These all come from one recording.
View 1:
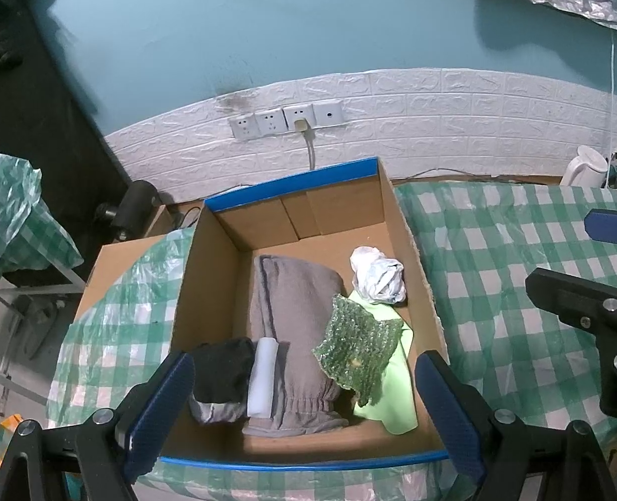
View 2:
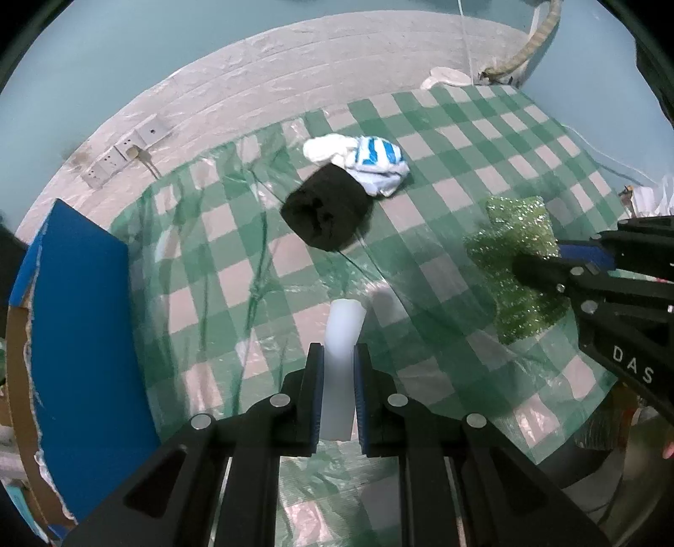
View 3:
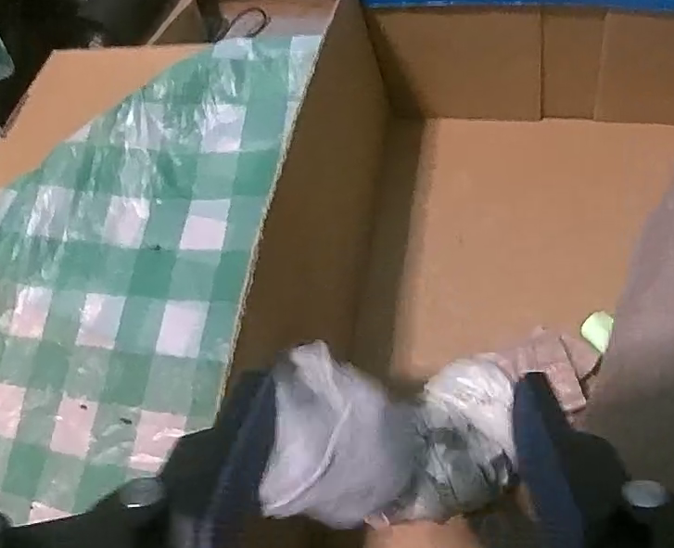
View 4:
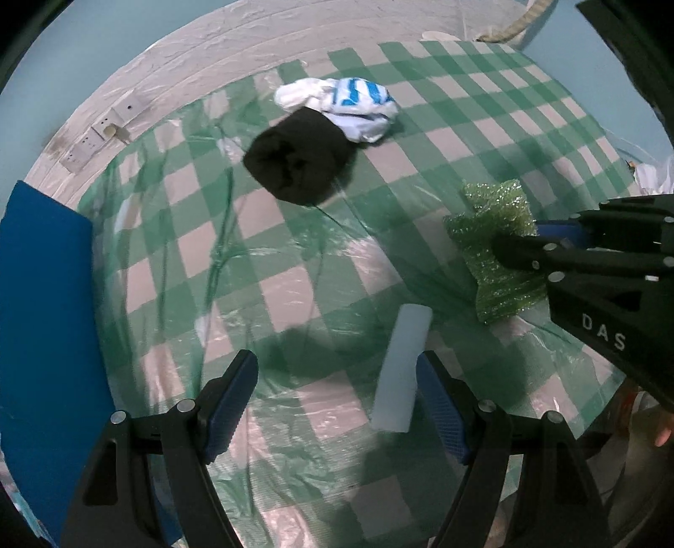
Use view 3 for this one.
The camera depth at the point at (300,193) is 9 inches.
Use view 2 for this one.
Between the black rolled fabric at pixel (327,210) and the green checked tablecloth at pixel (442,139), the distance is 7 inches.
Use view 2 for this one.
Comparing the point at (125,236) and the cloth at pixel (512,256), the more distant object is the point at (125,236).
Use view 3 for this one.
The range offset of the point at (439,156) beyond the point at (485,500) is 4 inches.
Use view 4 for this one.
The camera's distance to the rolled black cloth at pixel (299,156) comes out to 5 inches.
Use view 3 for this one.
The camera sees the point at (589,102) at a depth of 11 inches.
